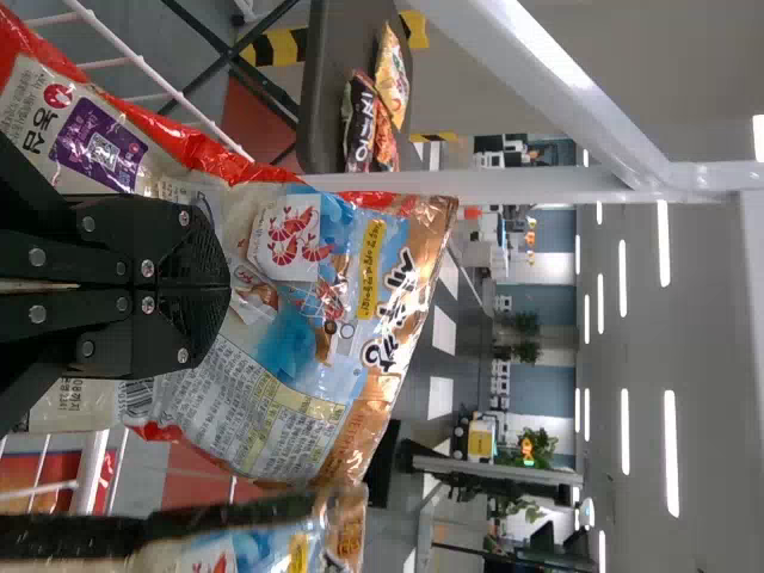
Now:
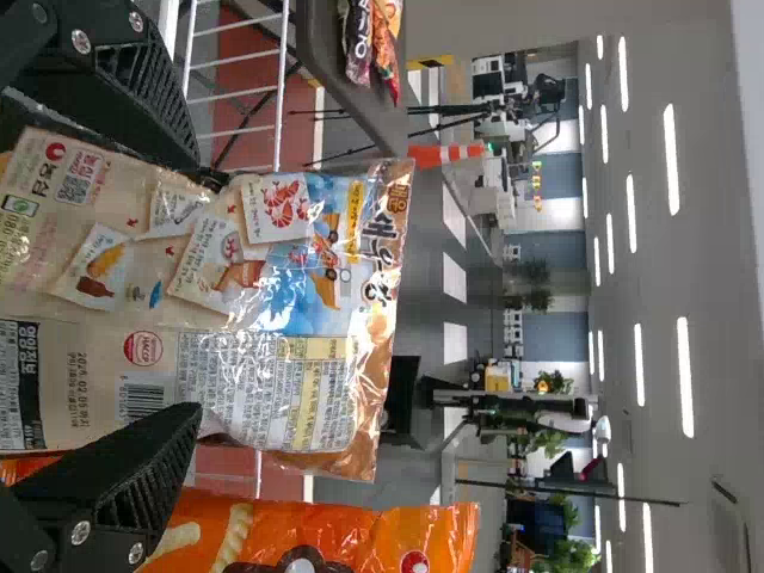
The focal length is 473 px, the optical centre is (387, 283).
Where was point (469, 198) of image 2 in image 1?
[463, 250]
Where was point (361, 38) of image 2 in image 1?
[362, 143]
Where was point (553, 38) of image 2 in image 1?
[554, 125]
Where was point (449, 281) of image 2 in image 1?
[439, 333]
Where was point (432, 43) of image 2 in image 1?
[436, 120]
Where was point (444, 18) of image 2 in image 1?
[449, 99]
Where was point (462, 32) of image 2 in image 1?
[466, 113]
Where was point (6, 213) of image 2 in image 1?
out of view
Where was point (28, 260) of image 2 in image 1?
out of view
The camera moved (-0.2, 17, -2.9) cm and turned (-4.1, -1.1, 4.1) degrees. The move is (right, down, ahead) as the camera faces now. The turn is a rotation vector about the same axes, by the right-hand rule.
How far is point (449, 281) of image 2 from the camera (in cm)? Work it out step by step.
Same point in image 1: (439, 333)
Lens distortion: small
With the camera's turn undone = (439, 333) rotated by (4.1, 1.1, -4.1) degrees = (450, 295)
Parallax in y = 295 - 281 = 14 px
Pixels from centre = 295 - 283 = 12 px
Depth = (focal length * move down - pixels from centre * move ahead) / parallax = (473 * 17 - 12 * (-2.9)) / 14 = (8041 - (-34.8)) / 14 = 8075.8 / 14 = 576.8 cm
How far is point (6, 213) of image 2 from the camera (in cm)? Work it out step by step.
Same point in image 1: out of view, so can't triangulate
Depth: about 19.9 cm
